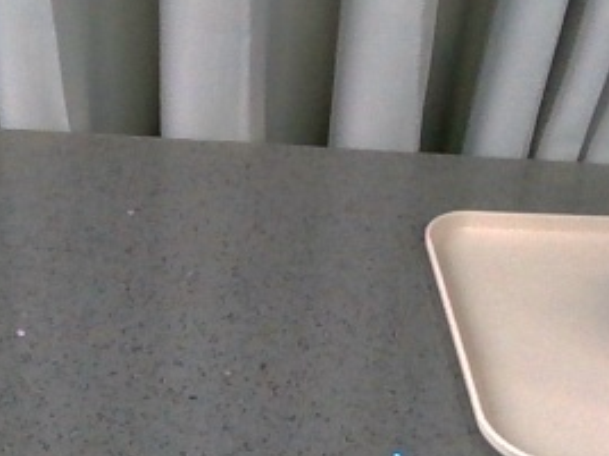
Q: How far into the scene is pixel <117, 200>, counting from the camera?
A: Around 23.9 inches
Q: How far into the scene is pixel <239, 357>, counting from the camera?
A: Around 18.7 inches
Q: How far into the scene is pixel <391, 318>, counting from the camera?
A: Around 20.4 inches
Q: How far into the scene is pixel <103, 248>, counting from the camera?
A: Around 21.8 inches
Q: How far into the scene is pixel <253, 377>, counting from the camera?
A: Around 18.2 inches
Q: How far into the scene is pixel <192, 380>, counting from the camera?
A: Around 18.0 inches
